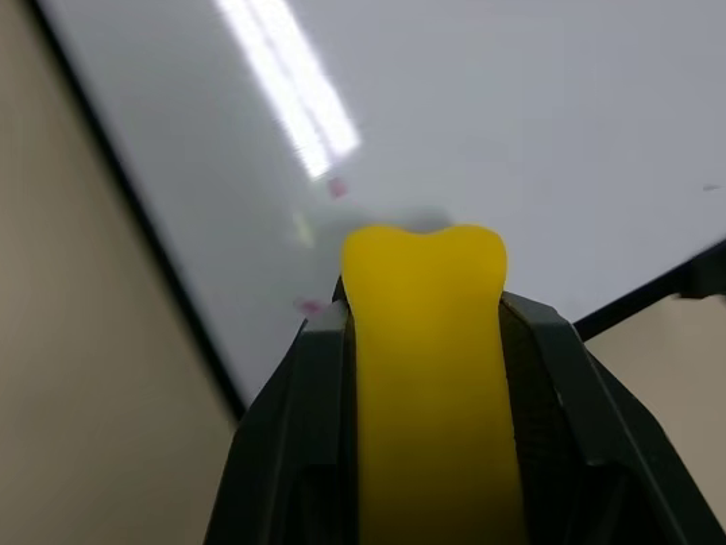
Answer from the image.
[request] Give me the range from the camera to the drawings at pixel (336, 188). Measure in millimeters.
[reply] 114
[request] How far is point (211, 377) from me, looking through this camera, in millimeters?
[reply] 114
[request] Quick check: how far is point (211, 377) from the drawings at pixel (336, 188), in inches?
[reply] 1.9
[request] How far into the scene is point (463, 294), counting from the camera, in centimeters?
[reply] 8.9
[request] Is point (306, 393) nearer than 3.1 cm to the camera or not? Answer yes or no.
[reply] no
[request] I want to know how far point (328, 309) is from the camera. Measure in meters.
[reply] 0.089
